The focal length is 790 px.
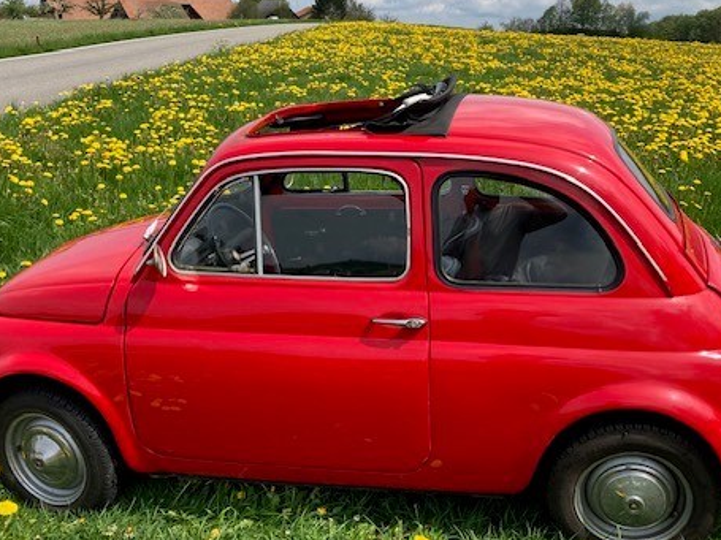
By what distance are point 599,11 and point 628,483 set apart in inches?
1950

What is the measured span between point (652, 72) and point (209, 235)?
47.8ft

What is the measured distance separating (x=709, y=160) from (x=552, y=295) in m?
5.69

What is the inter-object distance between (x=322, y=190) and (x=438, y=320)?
1.15 m

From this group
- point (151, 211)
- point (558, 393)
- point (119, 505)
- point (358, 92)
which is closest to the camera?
point (558, 393)

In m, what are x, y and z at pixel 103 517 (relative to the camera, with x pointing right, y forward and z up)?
(-1.03, 3.27, -1.00)

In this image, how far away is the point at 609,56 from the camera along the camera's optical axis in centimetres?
1909

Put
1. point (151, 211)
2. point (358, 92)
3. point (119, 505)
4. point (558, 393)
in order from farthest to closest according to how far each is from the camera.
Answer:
1. point (358, 92)
2. point (151, 211)
3. point (119, 505)
4. point (558, 393)

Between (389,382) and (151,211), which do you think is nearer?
(389,382)

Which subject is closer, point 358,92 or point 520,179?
point 520,179

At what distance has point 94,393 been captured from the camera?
10.4 feet

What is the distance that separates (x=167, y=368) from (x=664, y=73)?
14.7 metres

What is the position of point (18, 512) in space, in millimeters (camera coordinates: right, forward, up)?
(-1394, 3324, -988)

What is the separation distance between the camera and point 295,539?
10.1ft

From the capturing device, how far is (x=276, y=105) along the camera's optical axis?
36.4ft

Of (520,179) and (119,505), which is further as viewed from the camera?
(119,505)

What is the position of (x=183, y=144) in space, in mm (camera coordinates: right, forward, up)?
(-1840, 8236, 1304)

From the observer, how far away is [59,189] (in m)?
6.97

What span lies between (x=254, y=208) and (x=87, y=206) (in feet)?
13.6

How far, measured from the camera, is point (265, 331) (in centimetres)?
296

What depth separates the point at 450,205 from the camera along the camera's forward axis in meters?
2.92

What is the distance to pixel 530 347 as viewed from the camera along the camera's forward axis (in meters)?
2.73

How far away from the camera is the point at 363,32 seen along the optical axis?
26697 millimetres
